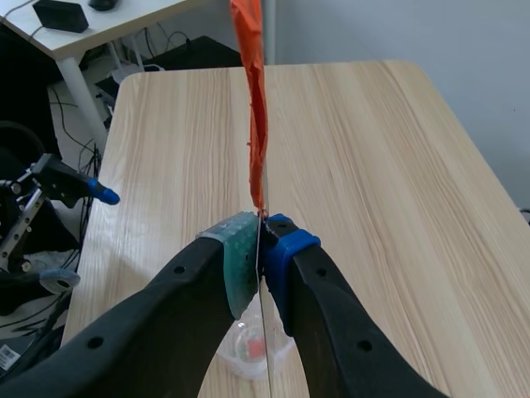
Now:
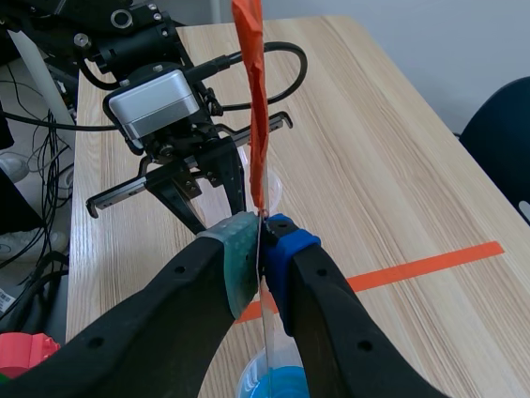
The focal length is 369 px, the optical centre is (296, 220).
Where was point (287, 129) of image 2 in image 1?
[326, 200]
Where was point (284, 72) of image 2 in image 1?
[331, 126]
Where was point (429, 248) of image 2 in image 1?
[488, 391]
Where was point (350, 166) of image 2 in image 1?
[396, 260]
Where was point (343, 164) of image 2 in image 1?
[389, 257]
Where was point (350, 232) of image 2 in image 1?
hidden
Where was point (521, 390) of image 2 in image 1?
out of view
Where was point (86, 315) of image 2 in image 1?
out of view
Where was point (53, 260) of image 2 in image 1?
hidden
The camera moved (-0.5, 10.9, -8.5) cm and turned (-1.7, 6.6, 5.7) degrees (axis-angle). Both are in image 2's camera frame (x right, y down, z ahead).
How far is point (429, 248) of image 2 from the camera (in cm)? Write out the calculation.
Match in image 1: (488, 391)
Lens distortion: small
Corrected for the turn = (488, 391) rotated by (1.7, -6.6, -5.7) degrees = (449, 353)
Shift in y = 353 - 248 = 105 px
Pixels from centre = 353 - 220 = 133 px
Depth = (focal length * move down - pixels from centre * move ahead) / shift = (369 * 10.9 - 133 * (-8.5)) / 105 = (4022.1 - (-1130.5)) / 105 = 5152.6 / 105 = 49.1 cm
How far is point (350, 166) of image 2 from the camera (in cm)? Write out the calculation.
Match in image 1: (396, 260)
Lens distortion: small
Corrected for the turn = (396, 260) rotated by (1.7, -6.6, -5.7) degrees = (354, 240)
Shift in y = 240 - 166 = 74 px
Pixels from centre = 240 - 220 = 20 px
Depth = (focal length * move down - pixels from centre * move ahead) / shift = (369 * 10.9 - 20 * (-8.5)) / 74 = (4022.1 - (-170)) / 74 = 4192.1 / 74 = 56.7 cm
